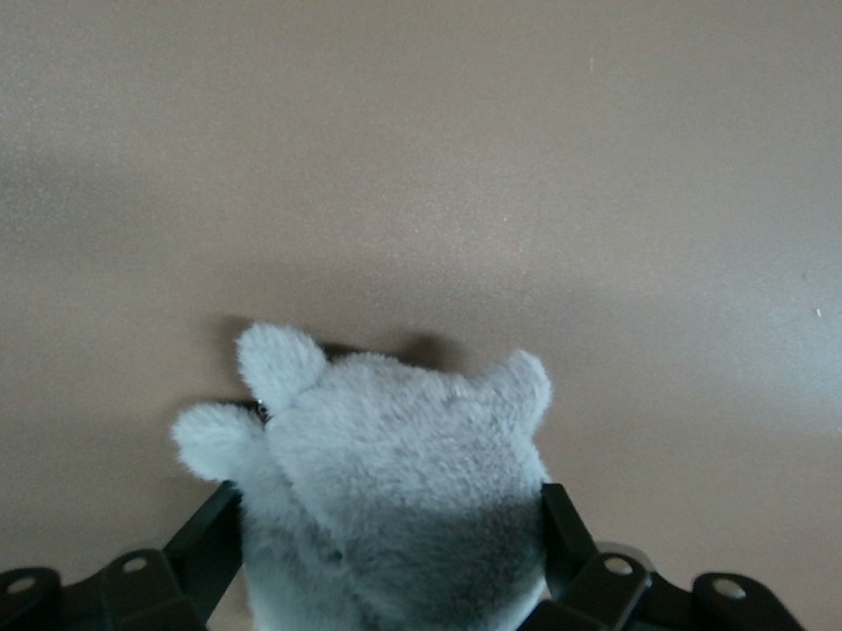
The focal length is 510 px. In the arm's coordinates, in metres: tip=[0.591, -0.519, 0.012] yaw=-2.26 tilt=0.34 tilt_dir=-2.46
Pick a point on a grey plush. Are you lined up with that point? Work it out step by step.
Grey plush: at (396, 500)
Spot straight below the gripper: (393, 513)
Offset right in the image ≈ -0.008 m
Offset up in the image ≈ 0.023 m
Image right, in the arm's axes = (cos(yaw), sin(yaw)) = (cos(-2.26), sin(-2.26)) = (-0.636, -0.772)
Image up, in the arm's axes = (-sin(yaw), cos(yaw)) = (0.772, -0.636)
Move = offset right · image right + offset up · image up = -0.008 · (-0.636, -0.772) + 0.023 · (0.772, -0.636) = (0.023, -0.008) m
New position = tip + move = (0.591, -0.519) + (0.023, -0.008) = (0.614, -0.527) m
Length of the move = √(0.023² + (-0.008)²) = 0.024 m
Lined up (within 0.02 m)? 0.024 ≥ 0.02, so no
